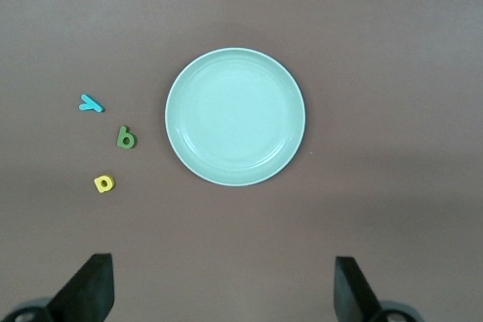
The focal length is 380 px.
Can you estimate how wide the green plate at (235, 116) actually is?
(A) 501 mm
(B) 315 mm
(C) 198 mm
(D) 124 mm
C
What's the range from the camera to the green plate at (235, 116)?
(A) 2410 mm
(B) 1159 mm
(C) 268 mm
(D) 557 mm
D
